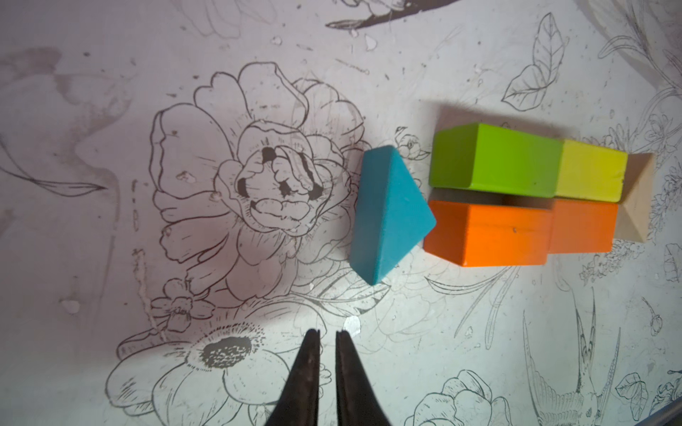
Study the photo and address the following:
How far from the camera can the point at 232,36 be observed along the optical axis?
0.105 m

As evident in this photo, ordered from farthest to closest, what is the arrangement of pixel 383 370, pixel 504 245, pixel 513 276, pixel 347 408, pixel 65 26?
pixel 513 276 > pixel 383 370 > pixel 504 245 > pixel 65 26 > pixel 347 408

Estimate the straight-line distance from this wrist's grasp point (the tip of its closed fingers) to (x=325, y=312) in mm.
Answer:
36

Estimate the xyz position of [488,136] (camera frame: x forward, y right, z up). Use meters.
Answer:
(0.114, 0.076, 0.032)

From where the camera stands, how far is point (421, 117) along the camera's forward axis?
137 millimetres

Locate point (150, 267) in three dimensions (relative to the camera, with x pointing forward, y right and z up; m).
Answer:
(0.105, -0.079, -0.024)

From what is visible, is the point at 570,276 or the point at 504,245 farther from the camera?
the point at 570,276

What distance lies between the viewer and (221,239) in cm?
11.2

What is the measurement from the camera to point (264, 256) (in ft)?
0.390

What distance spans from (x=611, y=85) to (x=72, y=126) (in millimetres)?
331

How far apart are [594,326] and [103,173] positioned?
0.355m

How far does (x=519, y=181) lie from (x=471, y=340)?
0.107 metres

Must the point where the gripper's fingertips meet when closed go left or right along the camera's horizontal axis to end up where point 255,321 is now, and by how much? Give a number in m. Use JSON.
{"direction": "left", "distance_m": 0.038}

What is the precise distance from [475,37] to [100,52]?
0.614 feet

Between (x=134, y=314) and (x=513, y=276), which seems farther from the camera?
(x=513, y=276)

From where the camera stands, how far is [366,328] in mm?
140

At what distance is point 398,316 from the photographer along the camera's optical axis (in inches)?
5.75

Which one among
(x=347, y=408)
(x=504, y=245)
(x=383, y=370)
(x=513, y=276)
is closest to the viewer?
(x=347, y=408)

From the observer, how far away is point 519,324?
0.585 feet

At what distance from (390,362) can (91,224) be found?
0.544 ft

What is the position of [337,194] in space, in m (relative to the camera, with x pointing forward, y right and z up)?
(0.127, 0.004, 0.007)

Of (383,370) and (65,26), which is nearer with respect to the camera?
(65,26)

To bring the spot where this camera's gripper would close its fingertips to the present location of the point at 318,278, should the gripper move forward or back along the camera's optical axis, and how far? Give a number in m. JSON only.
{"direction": "forward", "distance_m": 0.033}

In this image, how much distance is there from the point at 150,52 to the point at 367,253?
122mm

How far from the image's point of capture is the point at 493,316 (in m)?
0.170

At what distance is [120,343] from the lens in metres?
0.105

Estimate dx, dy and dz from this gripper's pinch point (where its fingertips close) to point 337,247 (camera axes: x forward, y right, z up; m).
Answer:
(0.035, 0.004, 0.031)
